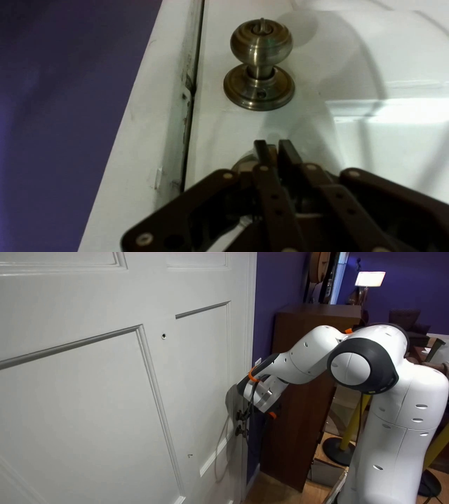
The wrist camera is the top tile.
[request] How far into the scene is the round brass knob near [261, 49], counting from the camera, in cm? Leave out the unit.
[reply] 20.4
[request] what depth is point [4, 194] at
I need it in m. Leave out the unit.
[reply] 0.180
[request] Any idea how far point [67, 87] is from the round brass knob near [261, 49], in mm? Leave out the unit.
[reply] 189
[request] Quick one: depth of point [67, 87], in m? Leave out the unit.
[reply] 0.250
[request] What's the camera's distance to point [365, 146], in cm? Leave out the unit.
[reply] 23.0
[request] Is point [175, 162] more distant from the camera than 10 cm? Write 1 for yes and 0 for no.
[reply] 1
